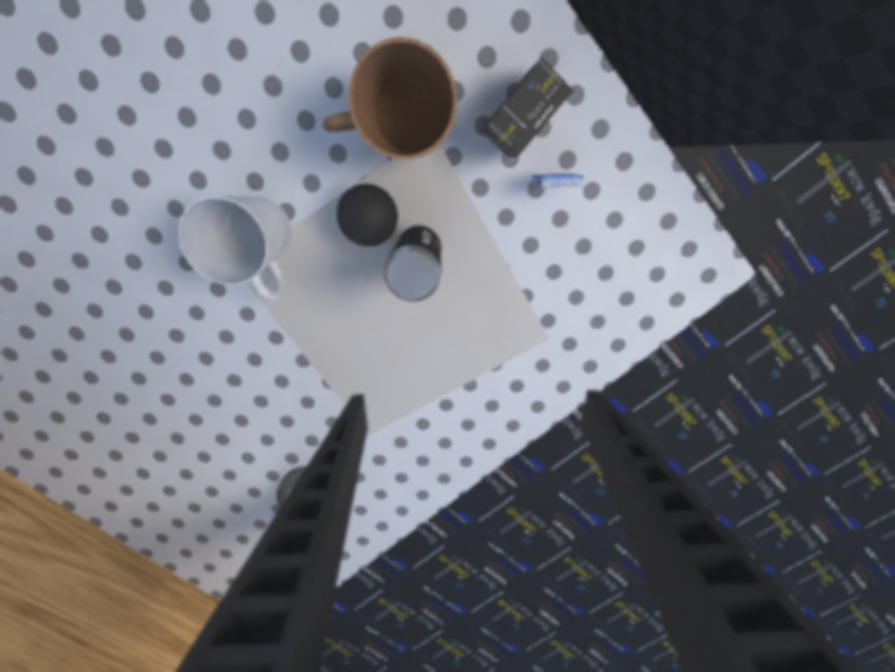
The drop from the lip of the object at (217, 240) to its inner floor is 9.4 centimetres.
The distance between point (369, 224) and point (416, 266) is 9.0 centimetres.
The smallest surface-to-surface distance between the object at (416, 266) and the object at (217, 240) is 11.8 centimetres.
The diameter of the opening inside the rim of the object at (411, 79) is 8.4 centimetres.
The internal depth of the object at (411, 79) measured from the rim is 11.0 centimetres.
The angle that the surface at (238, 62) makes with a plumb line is 90°.
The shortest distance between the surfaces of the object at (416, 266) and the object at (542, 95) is 11.4 centimetres.
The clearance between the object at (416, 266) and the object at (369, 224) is 0.8 centimetres.
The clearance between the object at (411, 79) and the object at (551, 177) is 10.2 centimetres.
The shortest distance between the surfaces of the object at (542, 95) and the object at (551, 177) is 3.3 centimetres.
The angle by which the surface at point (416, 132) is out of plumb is 90°.
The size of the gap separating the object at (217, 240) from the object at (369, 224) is 6.1 centimetres.
